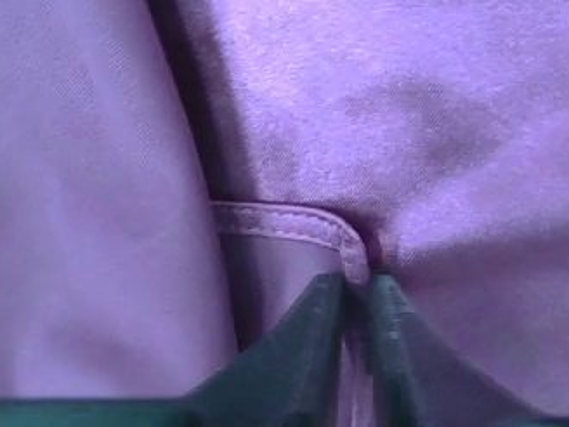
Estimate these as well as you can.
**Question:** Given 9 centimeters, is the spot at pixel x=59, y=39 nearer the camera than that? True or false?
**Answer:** False

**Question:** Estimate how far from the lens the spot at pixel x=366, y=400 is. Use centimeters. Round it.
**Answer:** It's 15 centimeters away.

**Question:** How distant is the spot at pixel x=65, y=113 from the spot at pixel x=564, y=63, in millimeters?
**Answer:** Estimated: 100 millimeters.

